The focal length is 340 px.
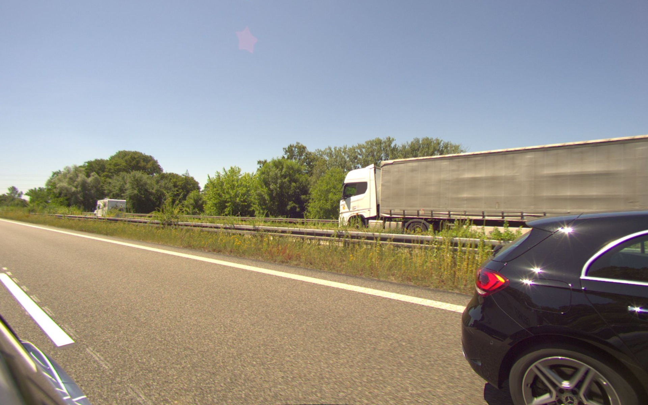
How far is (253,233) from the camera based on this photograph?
1168 cm

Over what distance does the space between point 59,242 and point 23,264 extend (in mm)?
6405

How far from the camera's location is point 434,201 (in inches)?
620

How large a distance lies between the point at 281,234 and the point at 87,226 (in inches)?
670

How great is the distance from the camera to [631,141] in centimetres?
1138

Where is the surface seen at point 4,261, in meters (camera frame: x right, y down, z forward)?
(-8.84, 1.64, 9.45)

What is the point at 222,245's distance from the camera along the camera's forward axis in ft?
37.0

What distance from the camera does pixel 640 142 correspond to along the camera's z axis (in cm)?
1126

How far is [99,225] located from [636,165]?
26242 mm

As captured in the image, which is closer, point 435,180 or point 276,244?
point 276,244

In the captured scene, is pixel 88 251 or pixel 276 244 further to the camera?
pixel 88 251

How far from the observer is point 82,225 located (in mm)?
24355

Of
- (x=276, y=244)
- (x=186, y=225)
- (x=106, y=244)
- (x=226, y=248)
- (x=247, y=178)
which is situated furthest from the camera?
(x=247, y=178)

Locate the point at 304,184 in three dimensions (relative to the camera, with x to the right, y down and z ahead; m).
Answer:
(-1.97, -2.34, 47.20)

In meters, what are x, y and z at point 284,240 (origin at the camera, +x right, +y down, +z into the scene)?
(-1.07, 1.16, 10.34)

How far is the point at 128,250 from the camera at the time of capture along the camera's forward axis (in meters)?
11.5

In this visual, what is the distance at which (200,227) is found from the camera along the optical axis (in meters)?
14.2

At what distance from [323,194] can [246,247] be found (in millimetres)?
31394

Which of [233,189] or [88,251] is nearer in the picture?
[88,251]

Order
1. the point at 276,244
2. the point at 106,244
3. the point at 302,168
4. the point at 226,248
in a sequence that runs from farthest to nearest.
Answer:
the point at 302,168, the point at 106,244, the point at 226,248, the point at 276,244

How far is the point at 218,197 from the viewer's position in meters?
56.4

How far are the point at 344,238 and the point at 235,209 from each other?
4673 centimetres

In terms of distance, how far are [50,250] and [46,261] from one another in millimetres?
2993
